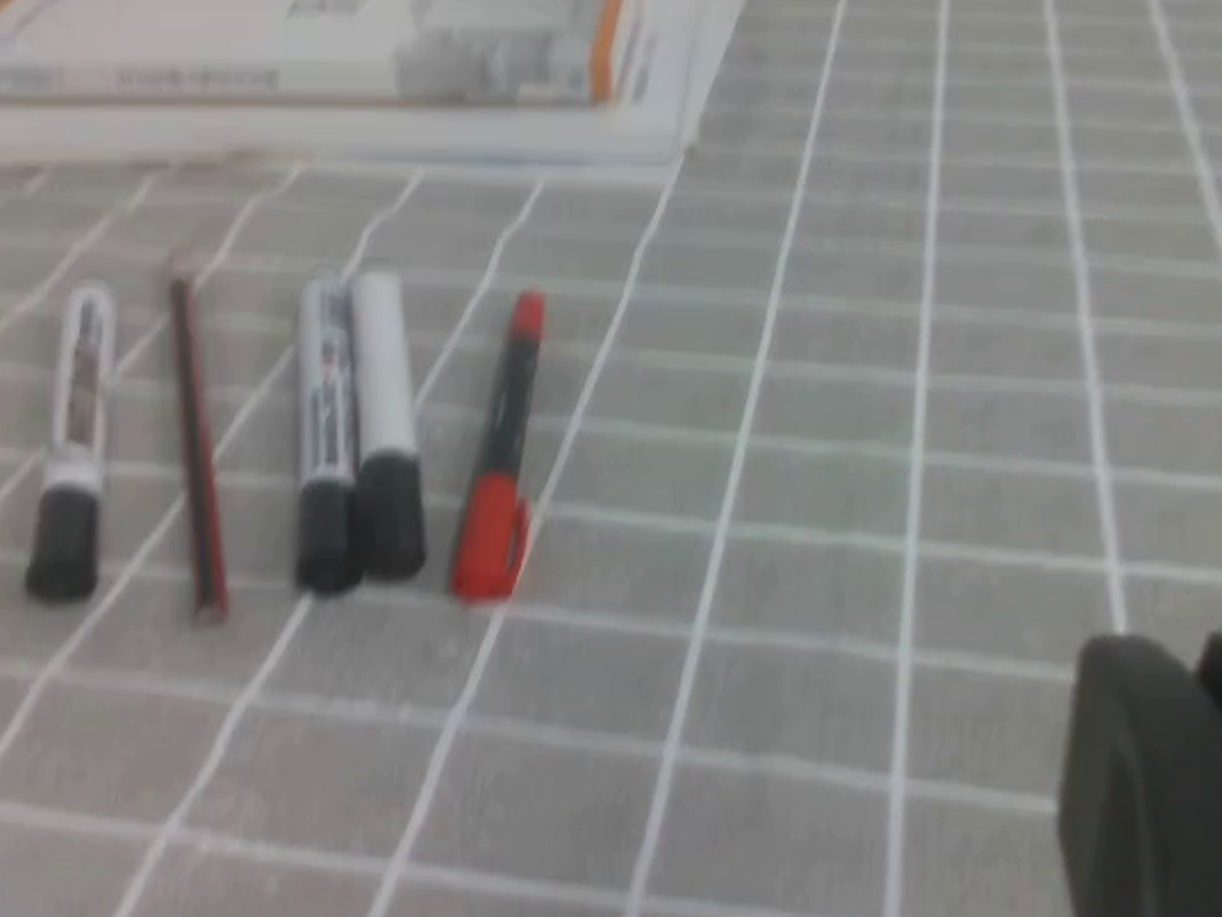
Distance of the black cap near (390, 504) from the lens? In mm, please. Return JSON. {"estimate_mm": 348}
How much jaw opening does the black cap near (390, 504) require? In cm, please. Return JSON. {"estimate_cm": 1.7}
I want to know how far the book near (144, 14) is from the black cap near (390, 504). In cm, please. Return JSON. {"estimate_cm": 32.3}
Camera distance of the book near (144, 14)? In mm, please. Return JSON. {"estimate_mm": 563}
